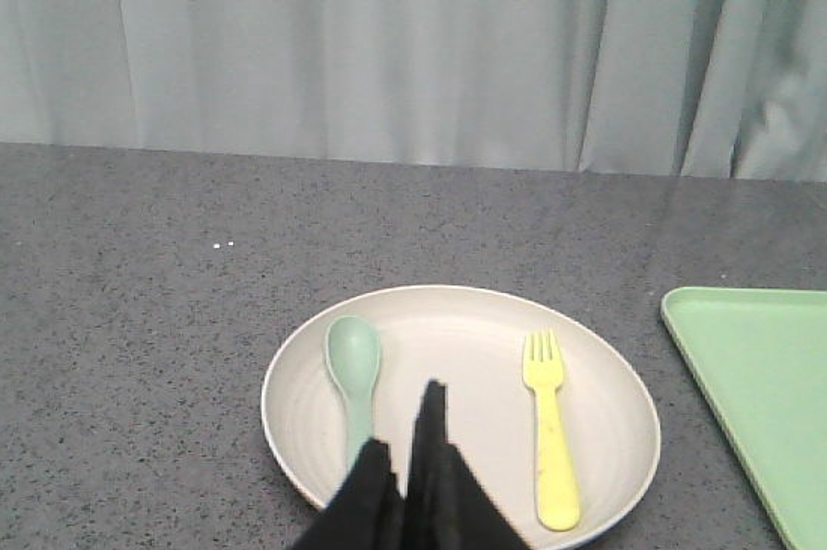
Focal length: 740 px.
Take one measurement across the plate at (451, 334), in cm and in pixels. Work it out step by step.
Actual span ~ 22.3 cm
Opposite edges: (267, 369), (658, 453)
Span in the image = sqrt((658 - 267)**2 + (453 - 369)**2) = 400 px
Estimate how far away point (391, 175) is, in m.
0.729
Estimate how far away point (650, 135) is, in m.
0.757
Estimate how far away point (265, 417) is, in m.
0.395
